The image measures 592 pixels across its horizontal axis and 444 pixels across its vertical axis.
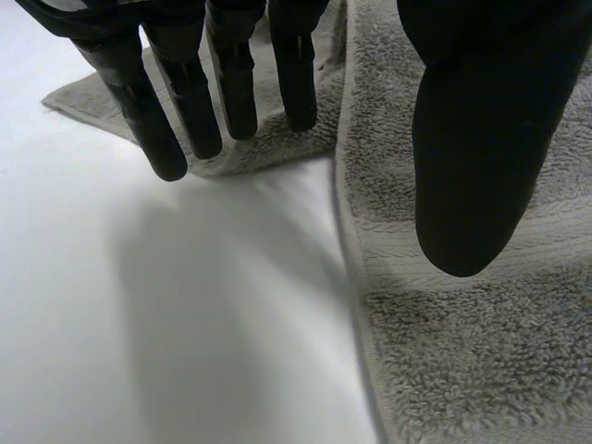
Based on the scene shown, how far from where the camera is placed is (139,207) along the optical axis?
0.21m

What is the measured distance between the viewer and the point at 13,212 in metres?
0.22

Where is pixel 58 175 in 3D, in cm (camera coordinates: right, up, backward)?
(-15.5, 3.2, -23.4)

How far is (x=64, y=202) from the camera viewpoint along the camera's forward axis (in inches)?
8.73

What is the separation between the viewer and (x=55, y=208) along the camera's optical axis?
220mm

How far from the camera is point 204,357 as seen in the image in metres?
0.17

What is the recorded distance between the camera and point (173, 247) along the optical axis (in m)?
0.20

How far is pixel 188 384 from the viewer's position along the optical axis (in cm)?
16.5

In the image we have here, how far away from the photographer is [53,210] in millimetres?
219

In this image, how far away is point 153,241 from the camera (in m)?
0.20

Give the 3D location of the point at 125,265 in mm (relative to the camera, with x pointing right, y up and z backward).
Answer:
(-93, -22, -196)
